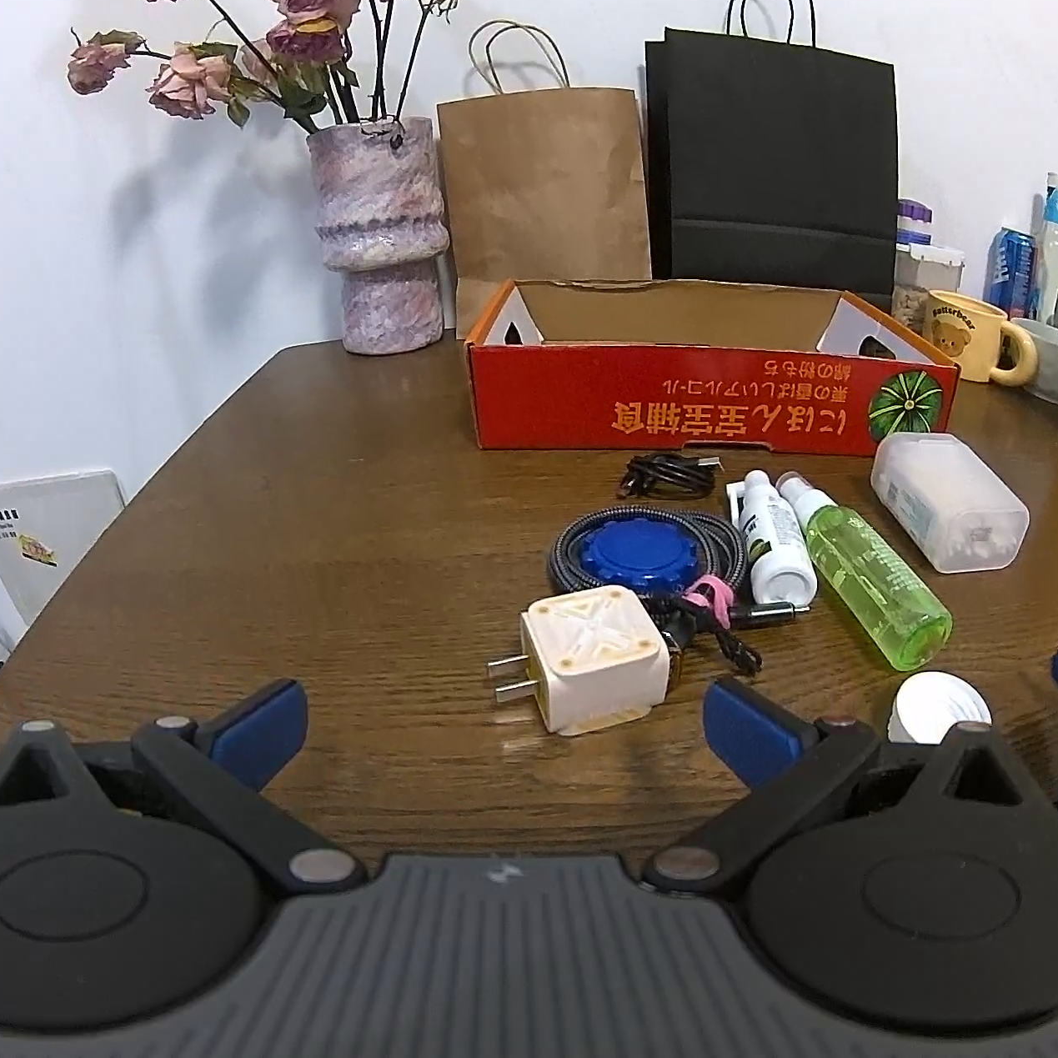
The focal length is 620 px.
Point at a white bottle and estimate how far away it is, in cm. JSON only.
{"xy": [778, 538], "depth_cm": 25.3}
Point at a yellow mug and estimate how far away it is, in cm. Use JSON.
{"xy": [970, 338], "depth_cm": 47.9}
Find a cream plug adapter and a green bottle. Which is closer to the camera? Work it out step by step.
Cream plug adapter: at (590, 659), depth ≈ 19.7 cm
Green bottle: at (874, 588), depth ≈ 22.3 cm
Comparison: 19.7 < 22.3
Closer to the camera: cream plug adapter
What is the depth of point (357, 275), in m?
0.569
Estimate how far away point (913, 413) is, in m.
0.343
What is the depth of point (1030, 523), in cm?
29.0
